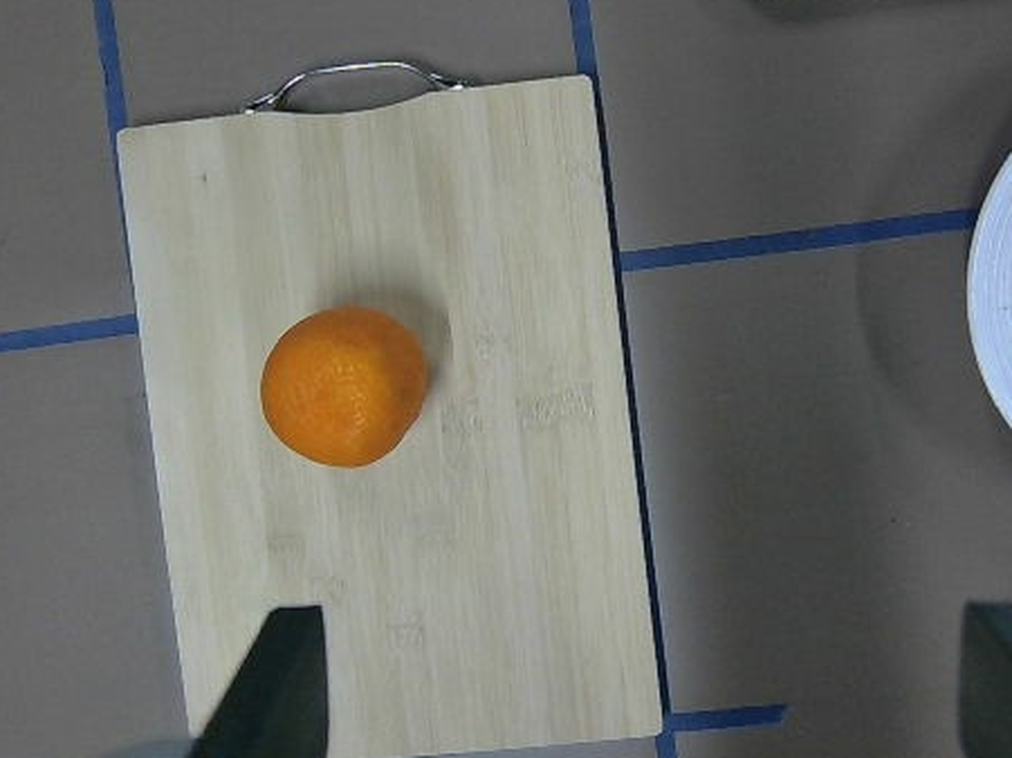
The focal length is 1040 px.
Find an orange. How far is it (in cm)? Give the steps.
Location: (346, 375)
Edge pixels: (307, 457), (379, 312)
Apparent size = sqrt((379 - 307)^2 + (457 - 312)^2) = 162 px
Actual size ≈ 7.2 cm
Depth = focal length * actual size / apparent size = 1040 * 7.2 / 162 = 46.2 cm
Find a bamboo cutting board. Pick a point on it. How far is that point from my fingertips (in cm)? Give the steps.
Where the fingertips would meet: at (634, 630), depth ≈ 16.0 cm
Bamboo cutting board: at (474, 572), depth ≈ 52.7 cm
Forward = object depth - fingertip depth = 52.7 - 16.0 = 36.7 cm
Right of the fingertips ≈ -5.2 cm
Down from the fingertips ≈ 10.2 cm
Straight-line distance = sqrt(forward^2 + right^2 + down^2) = sqrt(36.7^2 + (-5.2)^2 + 10.2^2) = 38.4 cm
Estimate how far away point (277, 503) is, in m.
0.532
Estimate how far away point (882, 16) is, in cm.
51.3
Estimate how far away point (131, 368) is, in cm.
54.0
